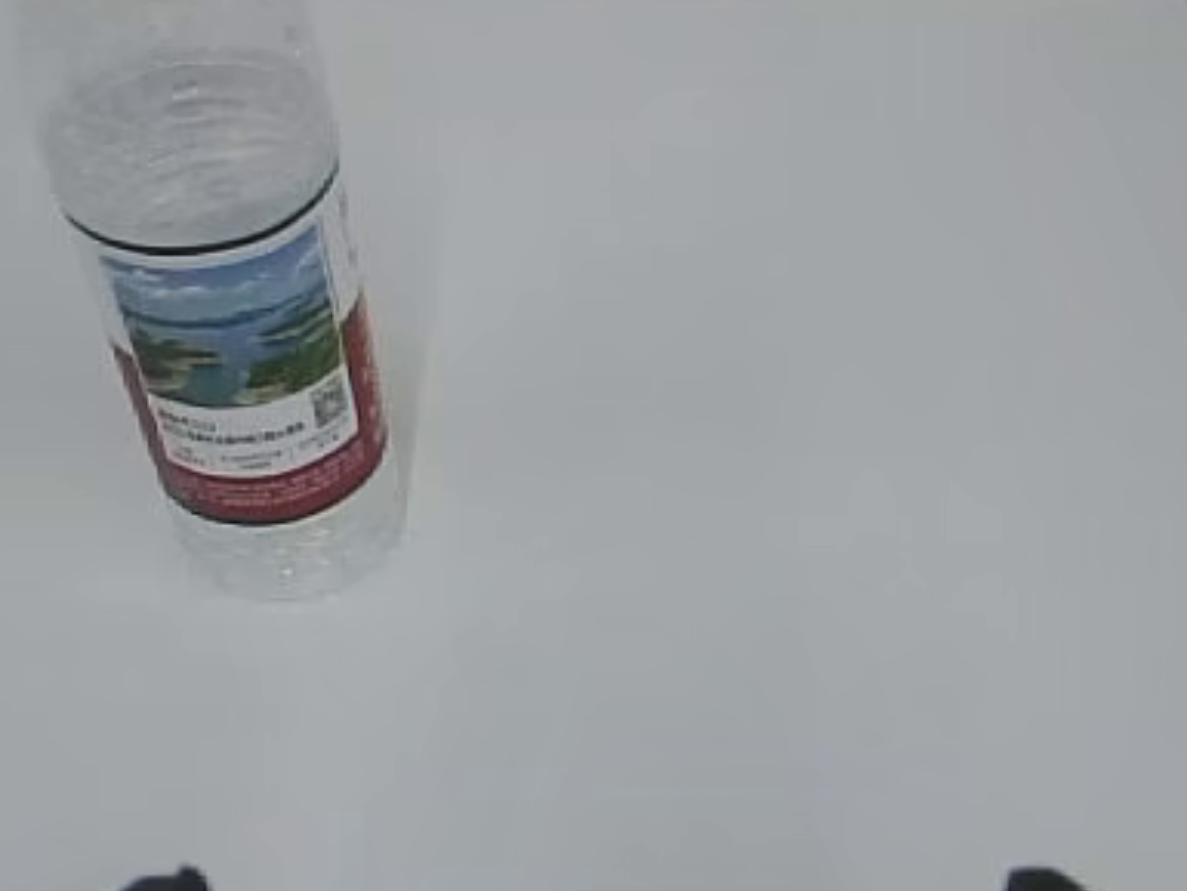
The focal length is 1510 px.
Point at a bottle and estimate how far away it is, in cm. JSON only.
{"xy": [223, 294], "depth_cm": 33.3}
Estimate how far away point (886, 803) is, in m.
0.383
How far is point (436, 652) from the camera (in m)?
0.411
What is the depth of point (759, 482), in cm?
44.9
